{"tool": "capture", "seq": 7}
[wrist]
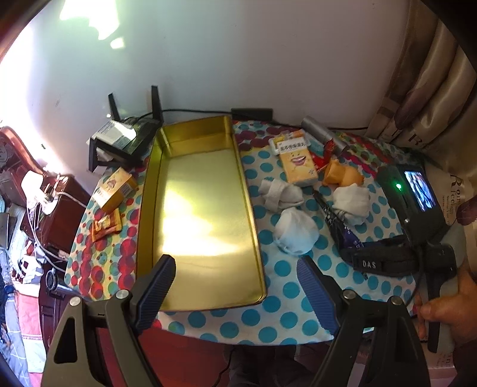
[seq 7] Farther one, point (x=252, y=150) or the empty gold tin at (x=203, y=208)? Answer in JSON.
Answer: {"estimate": "point (x=252, y=150)"}
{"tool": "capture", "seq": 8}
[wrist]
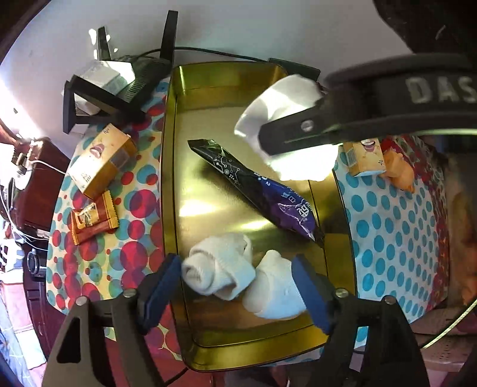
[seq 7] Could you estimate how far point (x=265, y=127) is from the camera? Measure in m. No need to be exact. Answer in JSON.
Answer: {"estimate_m": 0.40}
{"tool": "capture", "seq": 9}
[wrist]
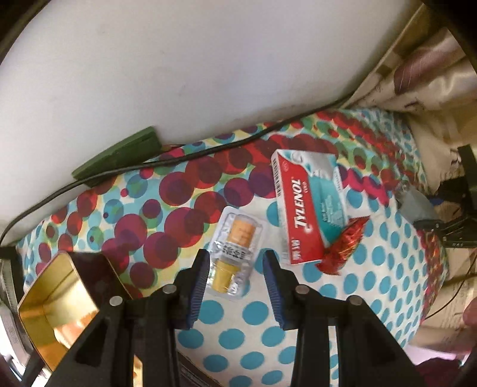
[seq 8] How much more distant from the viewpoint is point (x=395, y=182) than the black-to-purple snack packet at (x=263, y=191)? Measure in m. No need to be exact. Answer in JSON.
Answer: {"estimate_m": 0.06}
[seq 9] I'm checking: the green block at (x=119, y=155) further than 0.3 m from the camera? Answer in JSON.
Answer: {"estimate": false}
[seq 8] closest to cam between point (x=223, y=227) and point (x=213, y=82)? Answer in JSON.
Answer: {"estimate": "point (x=223, y=227)"}
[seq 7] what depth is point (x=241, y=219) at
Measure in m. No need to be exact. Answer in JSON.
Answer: {"estimate_m": 0.28}
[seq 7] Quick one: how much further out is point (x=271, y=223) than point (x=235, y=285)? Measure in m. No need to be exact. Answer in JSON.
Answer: {"estimate_m": 0.05}
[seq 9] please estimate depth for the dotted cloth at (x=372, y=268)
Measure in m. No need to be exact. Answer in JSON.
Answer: {"estimate_m": 0.17}
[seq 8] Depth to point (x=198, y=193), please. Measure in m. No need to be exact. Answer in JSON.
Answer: {"estimate_m": 0.19}
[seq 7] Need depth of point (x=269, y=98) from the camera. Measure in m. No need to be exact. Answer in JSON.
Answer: {"estimate_m": 0.37}
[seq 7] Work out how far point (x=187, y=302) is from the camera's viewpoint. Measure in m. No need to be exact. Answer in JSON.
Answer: {"estimate_m": 0.21}
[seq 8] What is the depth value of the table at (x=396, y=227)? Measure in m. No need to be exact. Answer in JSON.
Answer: {"estimate_m": 0.21}
